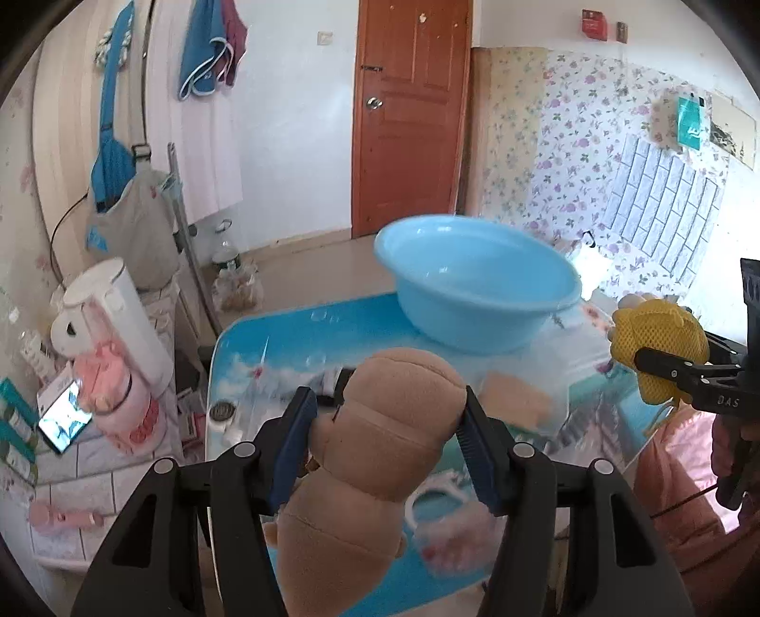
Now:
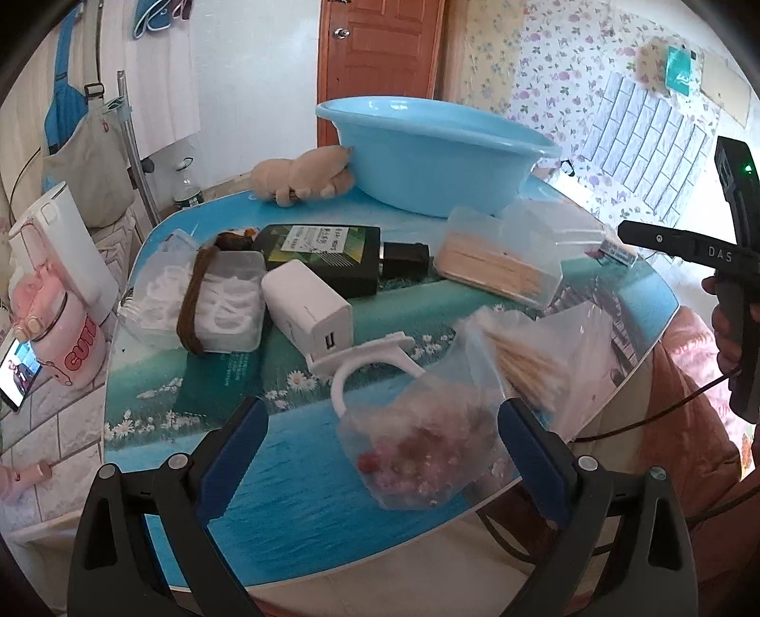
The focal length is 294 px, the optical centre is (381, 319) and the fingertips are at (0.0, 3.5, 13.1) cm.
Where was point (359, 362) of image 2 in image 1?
[423, 491]
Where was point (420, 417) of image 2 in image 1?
[460, 526]
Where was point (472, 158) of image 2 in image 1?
[502, 319]
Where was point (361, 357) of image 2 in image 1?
[424, 488]
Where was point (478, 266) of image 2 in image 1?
[506, 407]
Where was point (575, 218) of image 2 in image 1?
[589, 341]
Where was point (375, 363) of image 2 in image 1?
[433, 491]
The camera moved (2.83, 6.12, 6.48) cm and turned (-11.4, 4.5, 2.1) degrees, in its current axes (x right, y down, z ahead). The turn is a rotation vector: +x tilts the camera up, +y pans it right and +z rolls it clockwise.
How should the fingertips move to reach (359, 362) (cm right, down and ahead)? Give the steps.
In image 1: (423, 491)
Lens distortion: too large to triangulate
Depth by eye ≈ 13.6 cm
Right of the camera = (x − centre x) × depth ÷ focal length = (359 − 381) × 13.6 ÷ 294 = -1.0 cm
Down from the camera = (y − centre y) × depth ÷ focal length = (362 − 319) × 13.6 ÷ 294 = 2.0 cm
From the fingertips = (right, down, depth) − fingertips = (-1.0, 2.0, 13.6) − (0.0, 3.5, 13.1) = (-1.0, -1.5, 0.5) cm
Between the fingers? maybe
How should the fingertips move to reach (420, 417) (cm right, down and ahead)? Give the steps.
In image 1: (460, 526)
Lens distortion: too large to triangulate
Depth by eye ≈ 11.9 cm
Right of the camera ≈ 1.7 cm
Down from the camera ≈ 4.2 cm
From the fingertips = (right, down, depth) − fingertips = (1.7, 4.2, 11.9) − (0.0, 3.5, 13.1) = (1.7, 0.7, -1.2) cm
Between the fingers? yes
